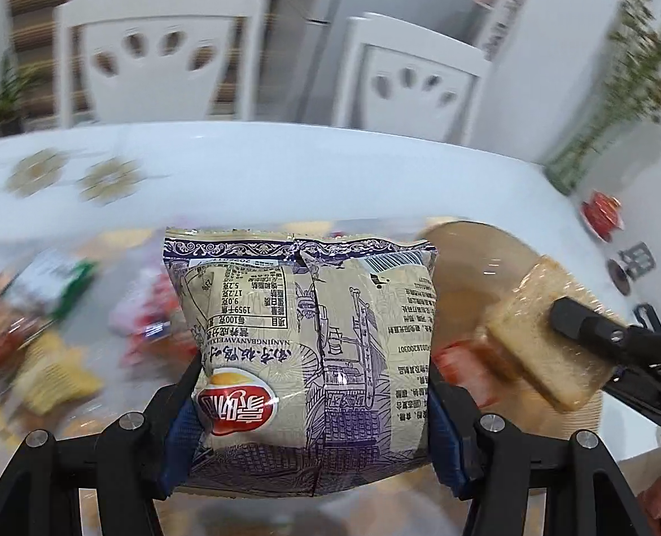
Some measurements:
**closer to camera: pixel [362, 93] or pixel [391, 428]? Format: JSON**
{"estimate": "pixel [391, 428]"}

**I'm trying to tell which is farther from the camera, pixel [119, 409] or pixel [351, 147]. Format: JSON**
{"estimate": "pixel [351, 147]"}

**Would you say pixel [547, 206] lies more than 90 centimetres from where the camera is? Format: JSON**
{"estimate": false}

**Which one is closer to the lens, pixel [406, 42] or pixel [222, 320], in this image? Format: JSON**
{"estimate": "pixel [222, 320]"}

